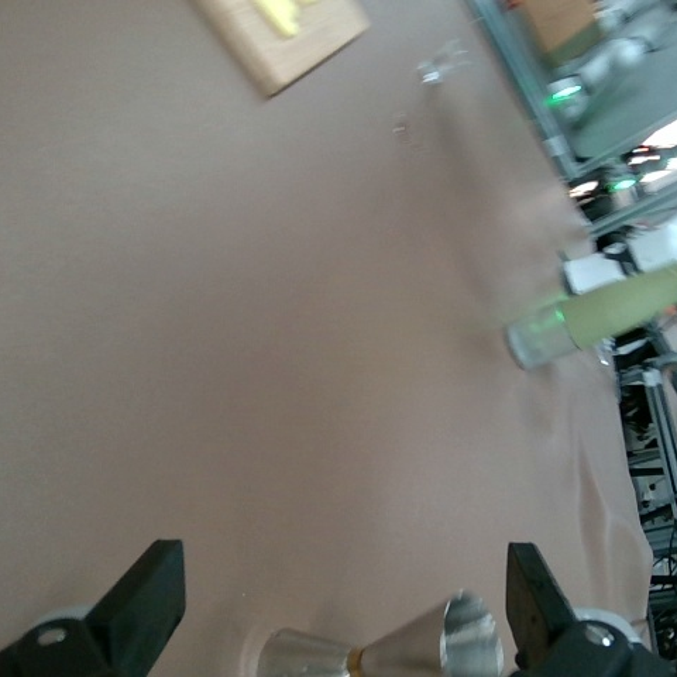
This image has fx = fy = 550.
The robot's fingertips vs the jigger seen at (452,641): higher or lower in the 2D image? In the 2D image, the robot's fingertips appear higher than the jigger seen at (452,641).
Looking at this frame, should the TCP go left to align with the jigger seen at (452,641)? No.
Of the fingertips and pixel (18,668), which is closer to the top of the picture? The fingertips are closer to the top edge than pixel (18,668).
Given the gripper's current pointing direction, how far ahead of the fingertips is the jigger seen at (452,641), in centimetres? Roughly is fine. About 6 centimetres, forward only.
